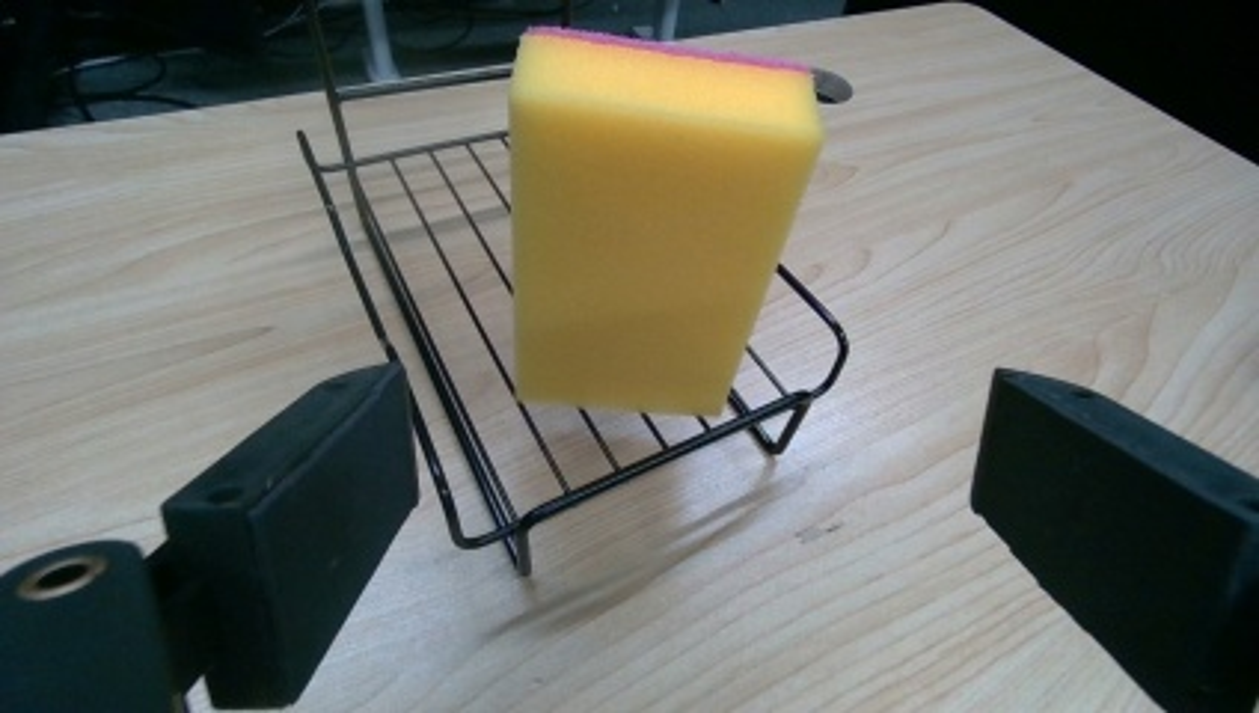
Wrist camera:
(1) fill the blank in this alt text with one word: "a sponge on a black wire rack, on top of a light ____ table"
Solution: wooden
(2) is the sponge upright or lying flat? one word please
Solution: upright
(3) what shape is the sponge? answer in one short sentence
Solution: it's a rectangular block.
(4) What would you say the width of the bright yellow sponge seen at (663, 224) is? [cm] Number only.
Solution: 6.6
